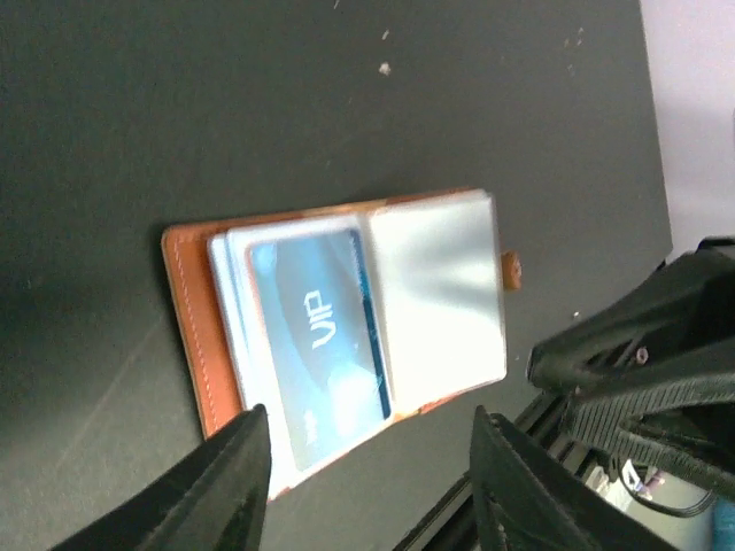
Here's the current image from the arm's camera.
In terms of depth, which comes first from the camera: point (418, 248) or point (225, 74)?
point (225, 74)
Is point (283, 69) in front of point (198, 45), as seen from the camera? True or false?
false
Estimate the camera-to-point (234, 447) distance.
0.073 metres
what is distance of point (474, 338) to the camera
0.217 metres
